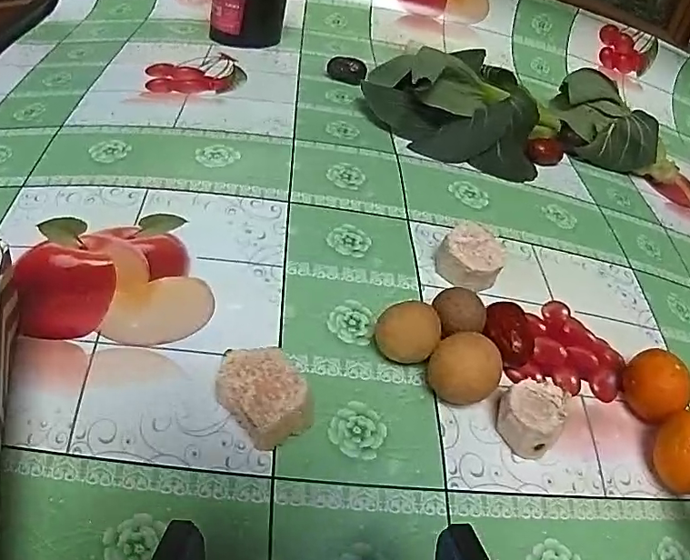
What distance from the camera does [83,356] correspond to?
18.4cm

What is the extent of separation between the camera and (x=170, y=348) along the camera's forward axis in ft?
0.636

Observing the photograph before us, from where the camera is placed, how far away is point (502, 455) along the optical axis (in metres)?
0.189

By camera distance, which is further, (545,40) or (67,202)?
(545,40)

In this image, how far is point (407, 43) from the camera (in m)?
0.450

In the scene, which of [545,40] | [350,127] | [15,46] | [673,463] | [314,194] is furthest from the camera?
[545,40]

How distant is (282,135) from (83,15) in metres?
0.285

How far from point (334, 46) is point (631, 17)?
1.148 m

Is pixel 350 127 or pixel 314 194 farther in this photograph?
pixel 350 127

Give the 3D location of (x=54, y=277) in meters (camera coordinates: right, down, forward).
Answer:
(-0.118, -0.006, 0.208)

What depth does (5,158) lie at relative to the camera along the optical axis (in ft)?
0.863

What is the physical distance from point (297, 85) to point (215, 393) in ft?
0.827

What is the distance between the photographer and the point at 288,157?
0.971ft

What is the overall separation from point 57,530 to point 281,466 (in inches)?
2.91

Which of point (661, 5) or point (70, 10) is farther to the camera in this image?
point (661, 5)

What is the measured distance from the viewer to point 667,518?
183mm

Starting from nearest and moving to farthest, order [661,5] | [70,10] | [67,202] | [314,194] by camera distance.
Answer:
[67,202] < [314,194] < [70,10] < [661,5]

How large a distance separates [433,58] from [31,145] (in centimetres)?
24.2

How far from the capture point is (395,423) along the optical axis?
0.623ft

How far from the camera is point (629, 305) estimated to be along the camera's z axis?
27.0cm

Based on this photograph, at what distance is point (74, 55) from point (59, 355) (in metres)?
0.291

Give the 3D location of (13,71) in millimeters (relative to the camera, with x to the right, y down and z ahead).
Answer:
(-234, -167, 340)

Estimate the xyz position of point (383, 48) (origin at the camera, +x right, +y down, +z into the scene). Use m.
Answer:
(0.034, -0.201, 0.454)
